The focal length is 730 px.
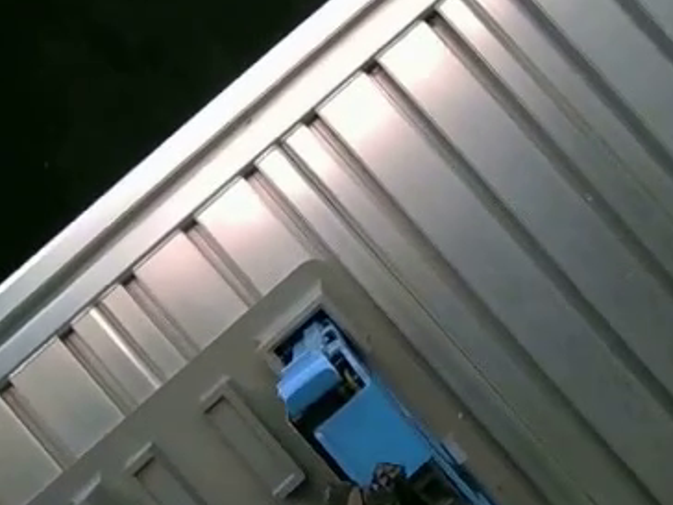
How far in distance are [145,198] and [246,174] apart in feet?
0.17

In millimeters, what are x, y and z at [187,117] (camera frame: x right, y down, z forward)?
(-226, -205, 1091)

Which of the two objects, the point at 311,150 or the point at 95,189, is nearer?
the point at 311,150

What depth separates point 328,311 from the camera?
32.5 cm

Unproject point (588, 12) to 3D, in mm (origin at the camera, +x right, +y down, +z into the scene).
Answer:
(126, -120, 360)

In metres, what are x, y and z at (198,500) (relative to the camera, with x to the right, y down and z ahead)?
(-0.064, 0.114, 0.343)

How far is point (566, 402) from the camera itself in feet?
1.20

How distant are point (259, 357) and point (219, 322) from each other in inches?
1.04

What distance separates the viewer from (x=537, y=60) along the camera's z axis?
0.36m

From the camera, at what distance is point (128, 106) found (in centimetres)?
109.4

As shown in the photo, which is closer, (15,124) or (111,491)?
(111,491)

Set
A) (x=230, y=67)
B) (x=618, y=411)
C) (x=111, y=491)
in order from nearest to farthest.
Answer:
(x=111, y=491), (x=618, y=411), (x=230, y=67)

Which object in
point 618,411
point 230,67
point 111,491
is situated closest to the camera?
point 111,491

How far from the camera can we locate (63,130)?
109.7 cm

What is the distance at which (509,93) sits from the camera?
14.16 inches

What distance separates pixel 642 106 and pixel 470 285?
4.87 inches

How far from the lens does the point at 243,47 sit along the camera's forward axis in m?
1.09

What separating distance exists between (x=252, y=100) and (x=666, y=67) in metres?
0.21

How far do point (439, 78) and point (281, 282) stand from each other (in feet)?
0.41

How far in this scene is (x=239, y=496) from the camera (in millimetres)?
347

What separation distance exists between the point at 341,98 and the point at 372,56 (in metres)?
0.03

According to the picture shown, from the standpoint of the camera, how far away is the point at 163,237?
353 millimetres

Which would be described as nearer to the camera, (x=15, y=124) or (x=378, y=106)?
(x=378, y=106)
